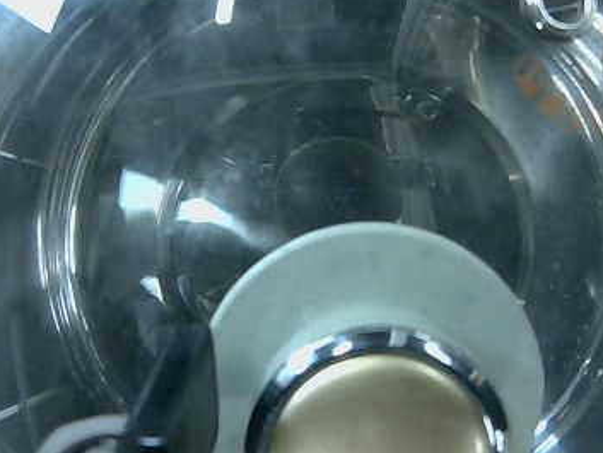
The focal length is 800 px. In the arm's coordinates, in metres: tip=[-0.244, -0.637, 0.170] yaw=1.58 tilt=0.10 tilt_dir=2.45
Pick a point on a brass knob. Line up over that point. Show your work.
Brass knob: pixel (380, 445)
Spot straight below the gripper: (416, 360)
Offset right in the image ≈ -0.010 m
Offset up in the image ≈ -0.002 m
Image right, in the arm's axes = (cos(yaw), sin(yaw)) = (cos(1.58), sin(1.58)) = (-0.009, 1.000)
Image up, in the arm's axes = (-sin(yaw), cos(yaw)) = (-1.000, -0.009)
Move = offset right · image right + offset up · image up = -0.010 · (-0.009, 1.000) + (-0.002) · (-1.000, -0.009) = (0.002, -0.010) m
Goal = tip + move = (-0.244, -0.637) + (0.002, -0.010) = (-0.242, -0.647) m
Distance to move = √(0.002² + (-0.010)²) = 0.010 m
Lined up to begin with (within 0.02 m)? 0.010 < 0.02, so yes
